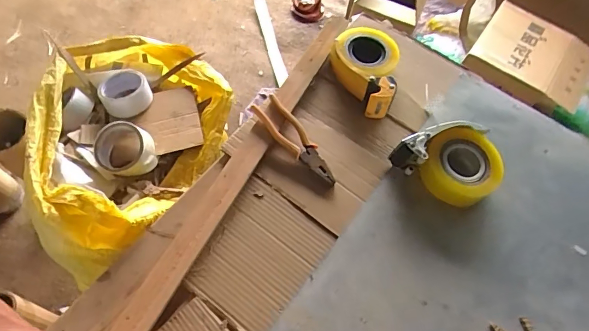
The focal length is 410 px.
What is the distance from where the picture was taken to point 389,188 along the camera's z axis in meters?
0.677

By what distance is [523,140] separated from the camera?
748 mm

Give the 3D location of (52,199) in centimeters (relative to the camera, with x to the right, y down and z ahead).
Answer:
(-37.7, 5.2, 64.4)

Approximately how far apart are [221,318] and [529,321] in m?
0.445

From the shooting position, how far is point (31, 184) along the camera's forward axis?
64.6cm

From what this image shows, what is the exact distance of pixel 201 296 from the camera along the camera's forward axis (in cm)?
58.9

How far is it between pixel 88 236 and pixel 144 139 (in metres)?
0.189

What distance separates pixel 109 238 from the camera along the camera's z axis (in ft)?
2.055

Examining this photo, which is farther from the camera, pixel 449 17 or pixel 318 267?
pixel 449 17

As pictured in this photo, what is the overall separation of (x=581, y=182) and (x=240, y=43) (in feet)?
4.449

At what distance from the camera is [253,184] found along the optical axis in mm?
668

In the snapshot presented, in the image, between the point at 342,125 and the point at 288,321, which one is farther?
the point at 342,125

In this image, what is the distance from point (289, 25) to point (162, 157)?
120.0 centimetres

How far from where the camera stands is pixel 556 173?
2.399 ft

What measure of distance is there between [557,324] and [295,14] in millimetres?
1512

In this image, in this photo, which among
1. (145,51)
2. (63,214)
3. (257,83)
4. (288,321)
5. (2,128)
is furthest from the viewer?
(257,83)

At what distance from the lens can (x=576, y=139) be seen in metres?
0.764

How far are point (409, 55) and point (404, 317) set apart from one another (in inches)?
18.52

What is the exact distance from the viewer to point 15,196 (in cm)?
137.0

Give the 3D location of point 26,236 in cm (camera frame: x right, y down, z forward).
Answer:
(-88.3, 23.3, 136.1)

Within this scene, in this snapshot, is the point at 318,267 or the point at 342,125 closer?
the point at 318,267

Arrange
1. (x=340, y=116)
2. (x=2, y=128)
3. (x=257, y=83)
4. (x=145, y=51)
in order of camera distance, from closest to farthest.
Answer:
(x=340, y=116) → (x=145, y=51) → (x=2, y=128) → (x=257, y=83)

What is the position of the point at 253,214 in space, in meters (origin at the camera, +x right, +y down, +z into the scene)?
(-0.065, 0.078, 0.650)
